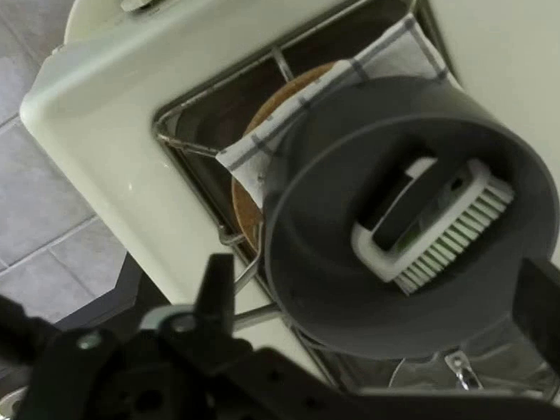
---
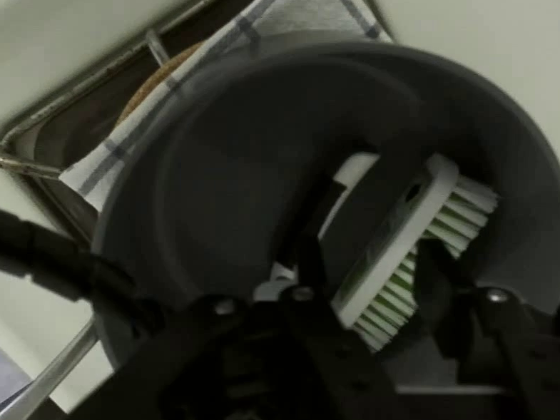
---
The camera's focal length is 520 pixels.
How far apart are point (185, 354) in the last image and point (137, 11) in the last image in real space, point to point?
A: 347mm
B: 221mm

B: 221mm

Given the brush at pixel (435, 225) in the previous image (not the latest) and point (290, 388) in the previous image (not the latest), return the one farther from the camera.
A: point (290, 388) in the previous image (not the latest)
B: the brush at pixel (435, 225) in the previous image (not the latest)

B: the brush at pixel (435, 225) in the previous image (not the latest)

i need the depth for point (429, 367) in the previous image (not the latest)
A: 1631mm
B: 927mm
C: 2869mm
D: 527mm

D: 527mm

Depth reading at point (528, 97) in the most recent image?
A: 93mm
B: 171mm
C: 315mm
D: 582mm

C: 315mm

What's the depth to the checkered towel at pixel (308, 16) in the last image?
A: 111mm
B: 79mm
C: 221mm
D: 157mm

C: 221mm

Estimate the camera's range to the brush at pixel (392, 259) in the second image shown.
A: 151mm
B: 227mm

B: 227mm

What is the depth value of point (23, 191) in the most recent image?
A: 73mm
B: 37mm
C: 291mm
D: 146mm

C: 291mm

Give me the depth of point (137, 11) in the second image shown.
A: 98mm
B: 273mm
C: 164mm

B: 273mm

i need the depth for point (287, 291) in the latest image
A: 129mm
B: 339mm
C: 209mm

A: 129mm

